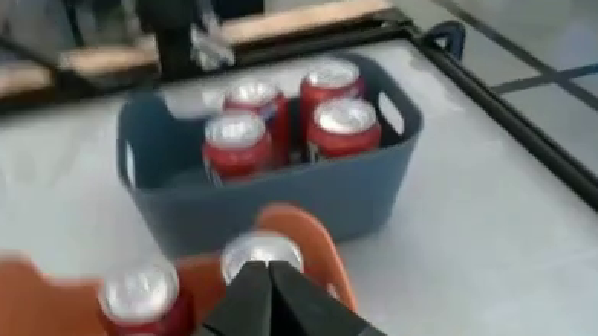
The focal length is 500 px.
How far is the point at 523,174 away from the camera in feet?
1.902

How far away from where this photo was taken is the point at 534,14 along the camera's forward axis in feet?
9.619

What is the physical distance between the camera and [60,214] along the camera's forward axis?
57.9 cm

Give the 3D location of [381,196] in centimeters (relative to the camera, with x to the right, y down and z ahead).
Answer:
(7.3, 2.7, 46.7)

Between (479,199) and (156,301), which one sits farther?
(479,199)

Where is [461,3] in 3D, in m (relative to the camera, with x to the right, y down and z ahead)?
(0.919, -0.944, 3.123)

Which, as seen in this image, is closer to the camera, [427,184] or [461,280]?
[461,280]

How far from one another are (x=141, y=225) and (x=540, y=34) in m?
2.699

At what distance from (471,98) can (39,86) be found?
0.652 metres

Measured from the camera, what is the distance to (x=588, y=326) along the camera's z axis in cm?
43.3

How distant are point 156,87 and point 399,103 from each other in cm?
42.9

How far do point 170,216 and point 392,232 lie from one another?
0.772 ft

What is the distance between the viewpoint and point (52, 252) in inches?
20.82

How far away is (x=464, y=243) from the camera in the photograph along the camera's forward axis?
1.670 feet

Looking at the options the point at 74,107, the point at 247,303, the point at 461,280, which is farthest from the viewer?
the point at 74,107

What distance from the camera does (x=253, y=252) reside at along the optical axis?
344 mm

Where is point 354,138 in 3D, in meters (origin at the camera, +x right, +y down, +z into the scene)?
(0.046, -0.025, 0.445)

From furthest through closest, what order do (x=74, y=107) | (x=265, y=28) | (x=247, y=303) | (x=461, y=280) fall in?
(x=265, y=28) > (x=74, y=107) > (x=461, y=280) > (x=247, y=303)

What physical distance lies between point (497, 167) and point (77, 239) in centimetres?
48.6

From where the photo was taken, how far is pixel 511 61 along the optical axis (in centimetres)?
255.7

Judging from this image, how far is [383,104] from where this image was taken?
64.0cm

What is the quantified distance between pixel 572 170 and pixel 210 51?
528 millimetres
